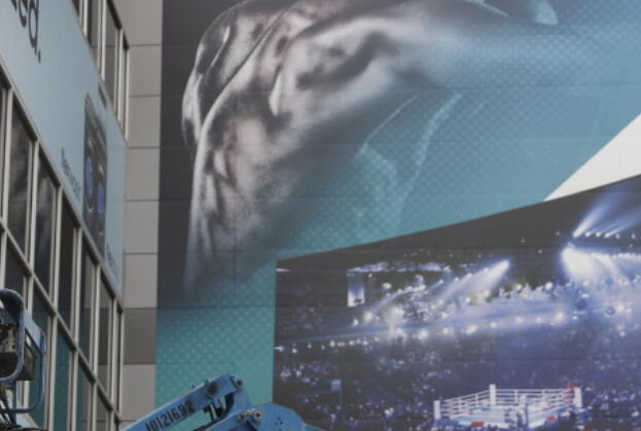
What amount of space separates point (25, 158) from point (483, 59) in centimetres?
1001

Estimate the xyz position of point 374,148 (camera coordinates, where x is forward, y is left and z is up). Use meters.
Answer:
(28.57, -0.79, 0.99)

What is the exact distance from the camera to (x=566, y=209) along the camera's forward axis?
28.2 m

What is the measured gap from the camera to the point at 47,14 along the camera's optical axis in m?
22.3

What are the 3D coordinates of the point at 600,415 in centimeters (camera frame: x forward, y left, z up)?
(2723, -393, -280)

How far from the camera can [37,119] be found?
21334 millimetres

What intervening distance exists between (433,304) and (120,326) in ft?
14.9

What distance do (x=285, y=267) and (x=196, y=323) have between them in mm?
1542

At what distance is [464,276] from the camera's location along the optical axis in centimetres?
2795

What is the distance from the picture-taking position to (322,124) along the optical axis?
28700 mm

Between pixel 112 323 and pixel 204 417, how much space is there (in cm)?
189

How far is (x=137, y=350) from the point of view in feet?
92.4

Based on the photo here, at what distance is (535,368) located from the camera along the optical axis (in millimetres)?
27493

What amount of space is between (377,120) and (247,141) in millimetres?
1957

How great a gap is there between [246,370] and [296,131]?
3.66 meters

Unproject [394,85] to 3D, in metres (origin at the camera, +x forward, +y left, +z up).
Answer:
(28.79, -1.11, 1.94)

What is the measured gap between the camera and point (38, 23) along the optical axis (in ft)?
71.3

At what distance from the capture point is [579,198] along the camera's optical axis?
28.2 m
